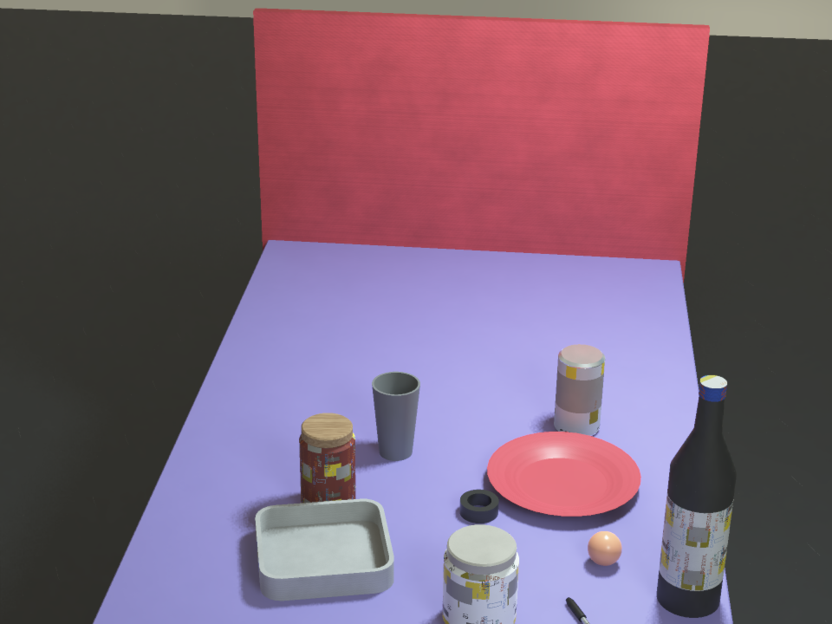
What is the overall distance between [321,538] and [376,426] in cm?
22.0

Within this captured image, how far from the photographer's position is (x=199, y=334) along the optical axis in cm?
374.4

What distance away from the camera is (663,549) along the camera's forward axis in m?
1.741

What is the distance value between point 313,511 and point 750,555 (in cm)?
132.9

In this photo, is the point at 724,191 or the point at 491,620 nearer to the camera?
the point at 491,620

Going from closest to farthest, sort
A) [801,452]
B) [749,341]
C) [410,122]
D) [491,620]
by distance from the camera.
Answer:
[491,620] < [410,122] < [801,452] < [749,341]

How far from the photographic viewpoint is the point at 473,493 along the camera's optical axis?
76.46 inches

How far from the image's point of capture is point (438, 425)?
2131mm

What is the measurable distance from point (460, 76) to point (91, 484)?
124.4 cm

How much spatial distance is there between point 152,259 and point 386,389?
7.283ft

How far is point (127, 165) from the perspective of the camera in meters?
4.773

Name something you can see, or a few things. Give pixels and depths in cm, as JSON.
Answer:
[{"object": "cup", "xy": [395, 413], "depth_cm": 200.2}]

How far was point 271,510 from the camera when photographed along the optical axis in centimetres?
188.4

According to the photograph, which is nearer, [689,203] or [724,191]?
[689,203]

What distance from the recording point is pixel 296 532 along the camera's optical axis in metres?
1.887

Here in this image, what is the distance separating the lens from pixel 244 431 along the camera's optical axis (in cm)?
211.1

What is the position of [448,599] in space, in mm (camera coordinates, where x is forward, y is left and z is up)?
(1701, -38, -332)

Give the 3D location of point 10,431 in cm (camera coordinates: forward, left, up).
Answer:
(331.9, 91.4, -26.9)
